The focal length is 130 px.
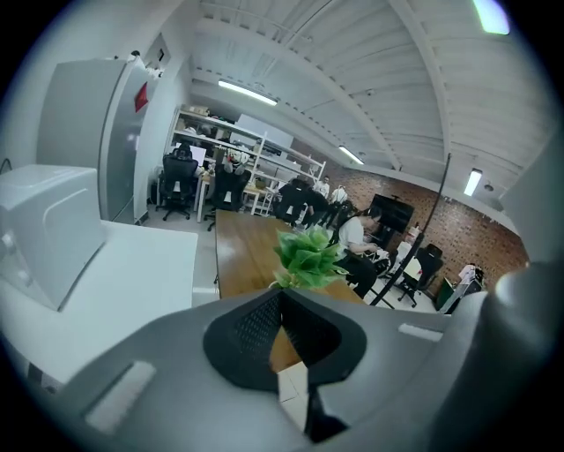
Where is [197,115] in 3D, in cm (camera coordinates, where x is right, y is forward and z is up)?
(-168.2, 192.5, 217.8)

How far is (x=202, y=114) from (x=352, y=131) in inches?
144.06

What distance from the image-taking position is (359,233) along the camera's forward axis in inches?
58.17

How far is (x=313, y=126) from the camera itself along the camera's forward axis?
335.8 centimetres

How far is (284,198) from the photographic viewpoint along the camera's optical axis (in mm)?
2535

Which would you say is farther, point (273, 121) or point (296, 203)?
point (273, 121)

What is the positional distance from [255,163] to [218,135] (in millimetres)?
1145

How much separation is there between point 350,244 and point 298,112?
142.45 inches

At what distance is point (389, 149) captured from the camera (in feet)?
9.245

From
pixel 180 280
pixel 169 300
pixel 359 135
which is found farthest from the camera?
pixel 359 135

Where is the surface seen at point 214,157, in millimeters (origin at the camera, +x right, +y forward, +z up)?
(-1486, 2546, 1471)

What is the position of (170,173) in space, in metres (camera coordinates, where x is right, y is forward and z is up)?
(-1.688, 1.583, 0.775)

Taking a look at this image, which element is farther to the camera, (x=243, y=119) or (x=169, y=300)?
(x=243, y=119)

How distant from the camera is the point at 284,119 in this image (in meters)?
3.218

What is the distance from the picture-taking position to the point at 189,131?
6.926ft

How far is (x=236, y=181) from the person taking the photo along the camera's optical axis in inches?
70.65

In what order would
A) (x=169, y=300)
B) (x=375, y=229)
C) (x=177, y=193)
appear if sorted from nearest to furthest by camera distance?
(x=169, y=300) < (x=177, y=193) < (x=375, y=229)

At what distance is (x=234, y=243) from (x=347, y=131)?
13.689ft

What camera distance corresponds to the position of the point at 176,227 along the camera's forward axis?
5.687ft

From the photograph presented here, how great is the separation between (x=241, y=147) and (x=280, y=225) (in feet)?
8.425

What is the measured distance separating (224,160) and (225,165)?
0.414ft

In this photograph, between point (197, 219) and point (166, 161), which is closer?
point (166, 161)

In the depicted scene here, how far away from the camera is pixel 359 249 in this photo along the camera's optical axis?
4.783 ft
